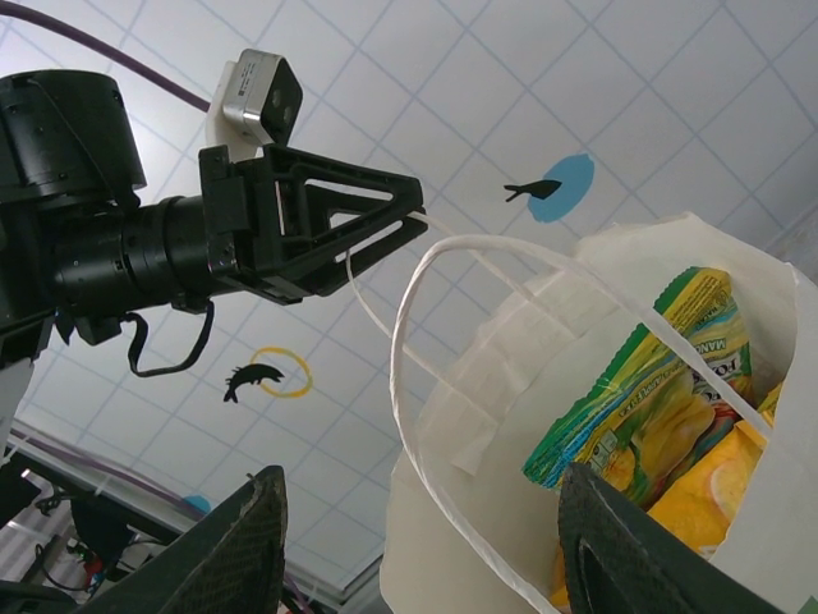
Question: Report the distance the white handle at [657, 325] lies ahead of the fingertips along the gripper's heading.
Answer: Around 13.5 cm to go.

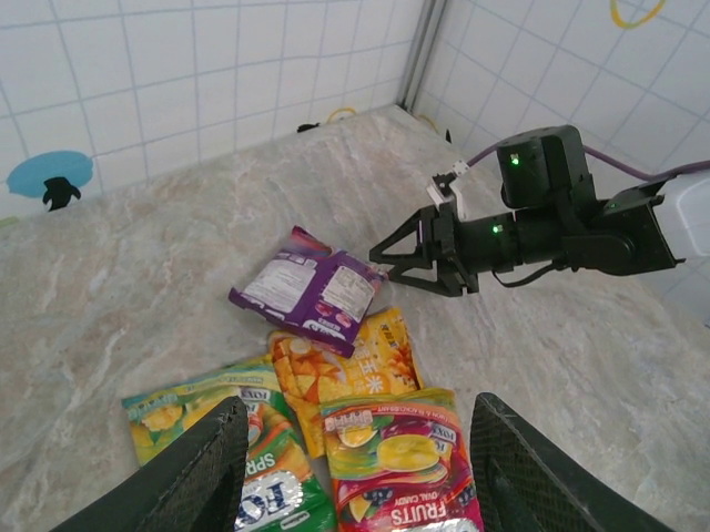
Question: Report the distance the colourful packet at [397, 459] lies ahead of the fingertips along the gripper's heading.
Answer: Around 18.2 cm to go.

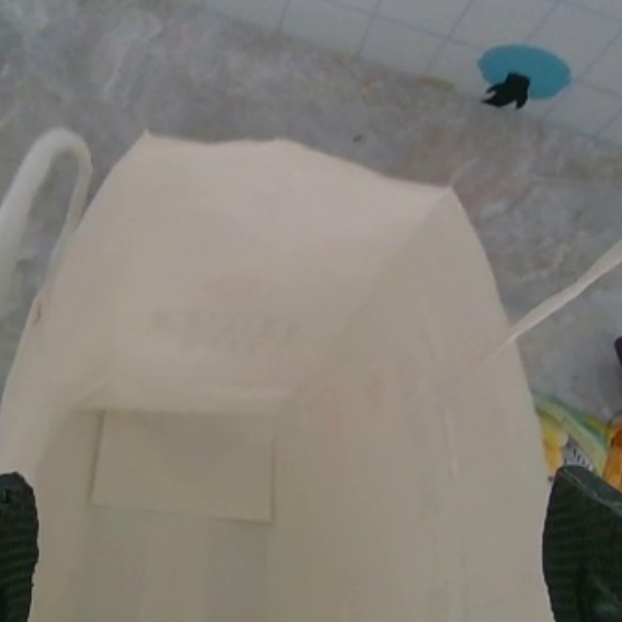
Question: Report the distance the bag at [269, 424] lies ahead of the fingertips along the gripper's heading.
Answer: Around 29.9 cm to go.

